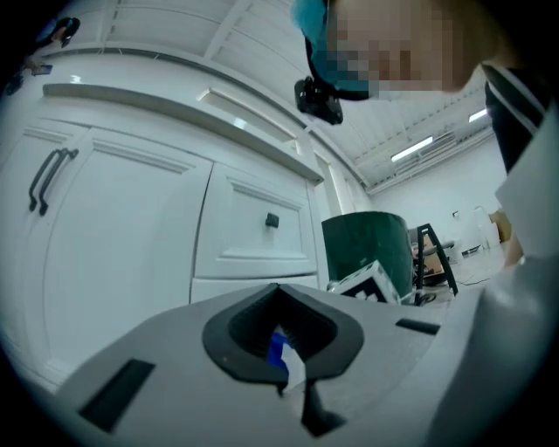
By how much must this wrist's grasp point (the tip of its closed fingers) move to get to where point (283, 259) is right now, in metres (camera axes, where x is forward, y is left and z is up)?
(0.171, -0.005, -0.025)

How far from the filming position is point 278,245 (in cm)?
29.0

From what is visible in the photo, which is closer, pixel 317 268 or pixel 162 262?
pixel 162 262

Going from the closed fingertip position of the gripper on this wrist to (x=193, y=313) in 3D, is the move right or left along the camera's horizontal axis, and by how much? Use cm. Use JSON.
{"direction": "left", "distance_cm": 5.6}

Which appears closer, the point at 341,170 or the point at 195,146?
the point at 195,146

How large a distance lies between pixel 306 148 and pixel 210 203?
7.243 ft

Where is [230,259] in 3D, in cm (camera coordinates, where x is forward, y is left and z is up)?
(20.8, 7.9, -6.0)

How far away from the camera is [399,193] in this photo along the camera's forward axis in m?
3.145

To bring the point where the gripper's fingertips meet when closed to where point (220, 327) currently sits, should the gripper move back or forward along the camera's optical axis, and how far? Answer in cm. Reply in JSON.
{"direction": "back", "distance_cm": 5.9}

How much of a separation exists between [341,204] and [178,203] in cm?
250.9

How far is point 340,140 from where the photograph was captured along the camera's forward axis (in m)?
2.545

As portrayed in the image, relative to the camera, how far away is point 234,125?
0.862ft

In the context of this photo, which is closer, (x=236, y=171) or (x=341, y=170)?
(x=236, y=171)

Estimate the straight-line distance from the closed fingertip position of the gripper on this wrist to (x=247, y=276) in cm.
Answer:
12.9

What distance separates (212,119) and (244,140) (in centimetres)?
9.3

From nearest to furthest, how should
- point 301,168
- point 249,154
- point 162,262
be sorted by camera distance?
point 162,262 → point 249,154 → point 301,168

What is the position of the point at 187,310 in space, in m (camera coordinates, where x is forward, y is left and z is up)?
(0.061, 0.053, -0.051)

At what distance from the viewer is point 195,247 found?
0.593 feet

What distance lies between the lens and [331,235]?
707 millimetres

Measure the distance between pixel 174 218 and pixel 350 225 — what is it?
0.721m

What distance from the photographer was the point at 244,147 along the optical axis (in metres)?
0.314

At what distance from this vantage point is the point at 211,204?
0.217 m

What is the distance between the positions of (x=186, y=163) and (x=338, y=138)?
3.277 m

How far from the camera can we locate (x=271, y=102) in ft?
5.489

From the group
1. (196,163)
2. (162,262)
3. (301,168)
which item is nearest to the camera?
(162,262)

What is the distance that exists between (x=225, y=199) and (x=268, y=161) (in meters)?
0.189

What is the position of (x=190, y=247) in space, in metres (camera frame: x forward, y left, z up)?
(0.177, 0.131, -0.036)
